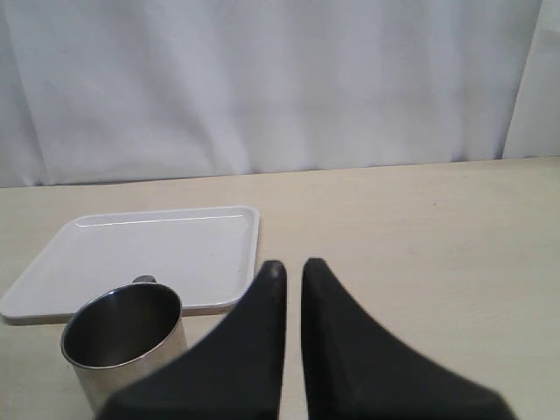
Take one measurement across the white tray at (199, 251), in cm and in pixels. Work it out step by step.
True size ~ 27.4 cm
Edges: (27, 269), (254, 256)
Apparent size = sqrt((254 - 27)**2 + (269 - 256)**2) = 227 px
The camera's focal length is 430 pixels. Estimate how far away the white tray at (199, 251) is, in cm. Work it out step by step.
Depth = focal length * true size / apparent size = 430 * 27.4 / 227 = 51.9 cm
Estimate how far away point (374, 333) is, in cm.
7.8
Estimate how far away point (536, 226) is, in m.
0.542
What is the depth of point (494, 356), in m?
0.369
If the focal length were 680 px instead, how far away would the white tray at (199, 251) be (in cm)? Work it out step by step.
Depth = focal length * true size / apparent size = 680 * 27.4 / 227 = 82.1 cm
